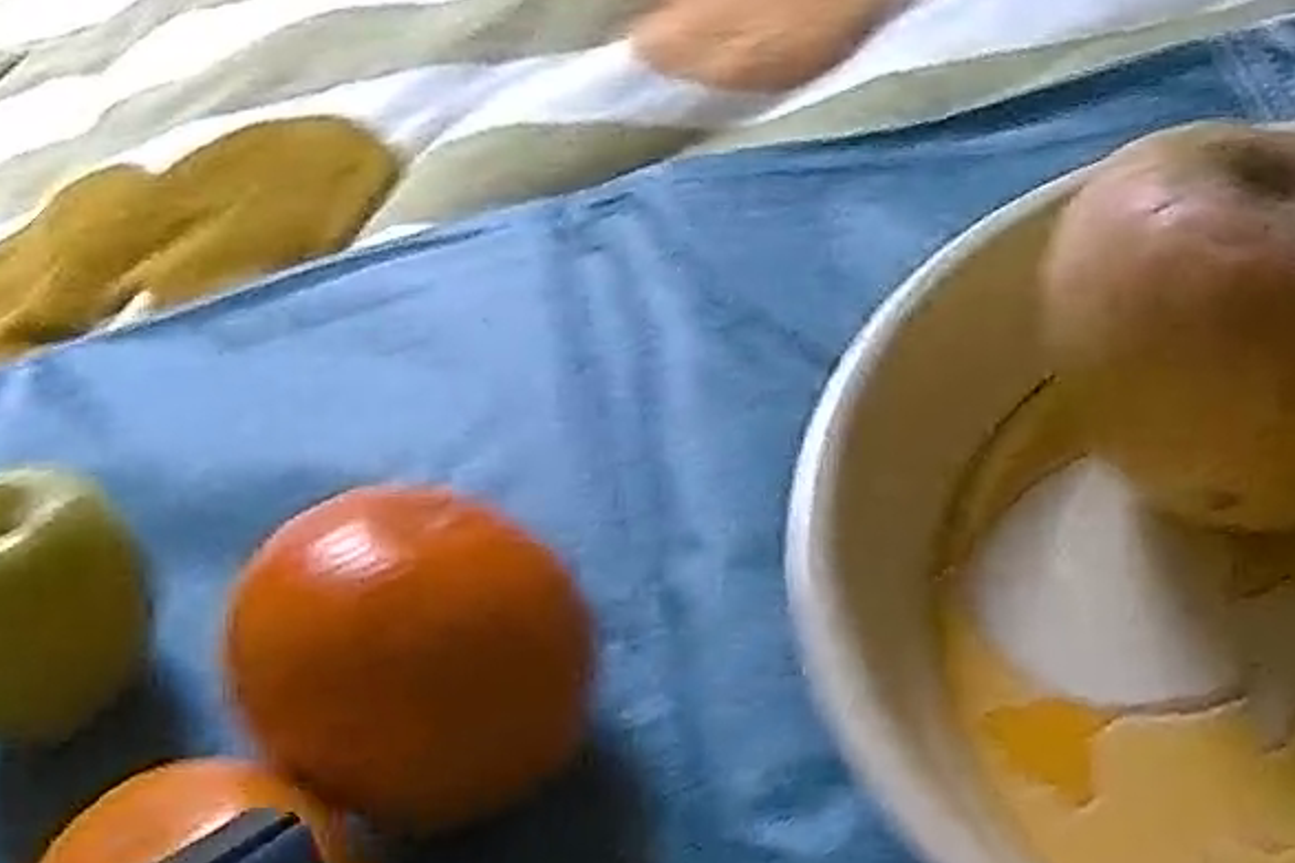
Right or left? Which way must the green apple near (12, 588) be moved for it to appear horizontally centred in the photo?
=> right
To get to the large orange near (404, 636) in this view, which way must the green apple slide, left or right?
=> right
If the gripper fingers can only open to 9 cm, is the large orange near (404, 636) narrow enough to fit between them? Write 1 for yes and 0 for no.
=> 1
